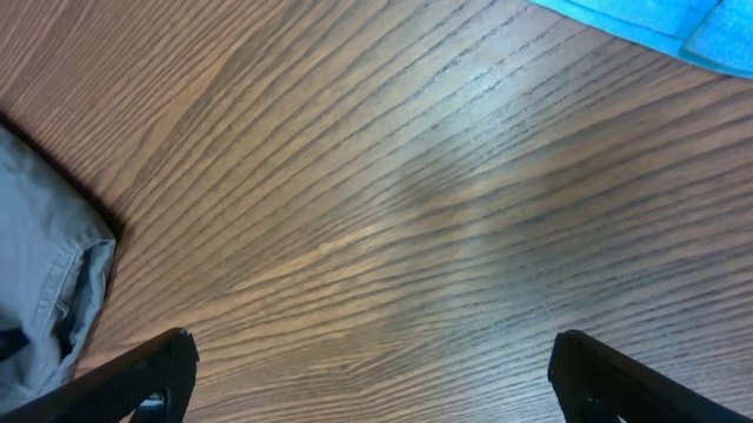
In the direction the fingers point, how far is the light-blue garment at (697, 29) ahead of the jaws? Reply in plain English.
Roughly 7.5 centimeters.
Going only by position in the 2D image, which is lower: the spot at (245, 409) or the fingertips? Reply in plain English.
The spot at (245, 409) is lower in the 2D image.
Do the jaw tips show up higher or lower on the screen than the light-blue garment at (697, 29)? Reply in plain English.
In the camera image, the jaw tips appear lower than the light-blue garment at (697, 29).
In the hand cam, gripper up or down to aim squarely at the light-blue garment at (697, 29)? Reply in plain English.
Camera frame says up.
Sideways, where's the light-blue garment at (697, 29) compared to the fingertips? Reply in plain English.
Looks like 11.3 centimeters to the right.
